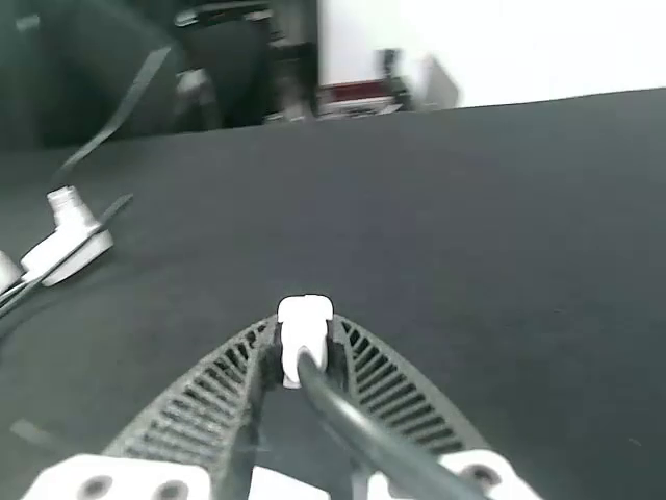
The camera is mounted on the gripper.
### How long would a straight line from the small white two-prong plug seen at (304, 320) to the spot at (599, 232) be, in centimeters? Round it. Reply in plain English.
distance from the small white two-prong plug seen at (304, 320) to the spot at (599, 232) is roughly 30 cm

### How long would a straight line from the spot at (367, 339) to the spot at (436, 59) be, in centimeters? Round it. Reply in plain English.
distance from the spot at (367, 339) to the spot at (436, 59) is roughly 119 cm

### How long would a straight line from the spot at (461, 166) to the spot at (88, 163) be, in centimeters? Round it. Reply in plain English.
distance from the spot at (461, 166) to the spot at (88, 163) is roughly 33 cm

### How long would a straight line from the spot at (225, 227) to the spot at (123, 155) be, in centimeters? Round it. Reply in plain English.
distance from the spot at (225, 227) to the spot at (123, 155) is roughly 14 cm

### Next: the spot at (436, 59) or the small white two-prong plug seen at (304, 320), which is closer to the camera? Reply in plain English.
Of the spot at (436, 59) and the small white two-prong plug seen at (304, 320), the camera is closer to the small white two-prong plug seen at (304, 320).

